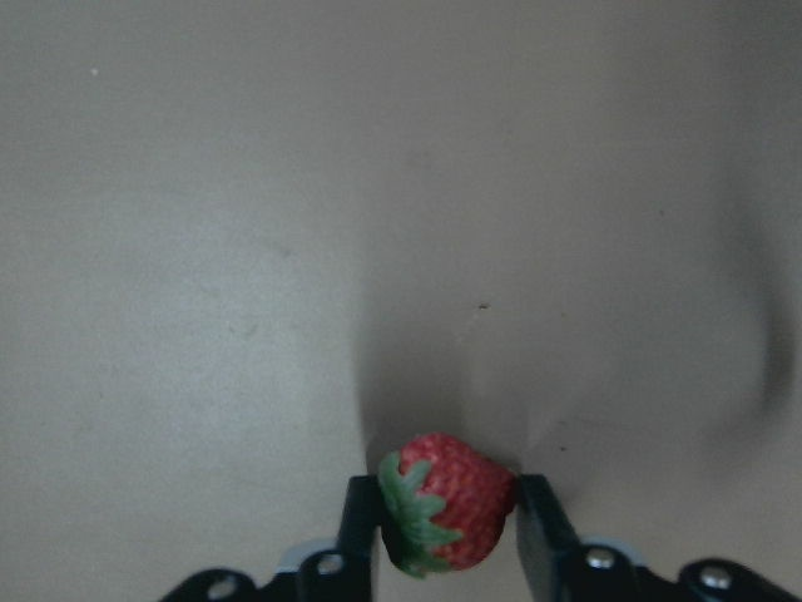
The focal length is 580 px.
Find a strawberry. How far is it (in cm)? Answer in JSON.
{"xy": [455, 493], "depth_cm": 13.6}
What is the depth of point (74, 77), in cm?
13.8
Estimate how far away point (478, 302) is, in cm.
14.7
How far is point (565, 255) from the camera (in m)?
0.143
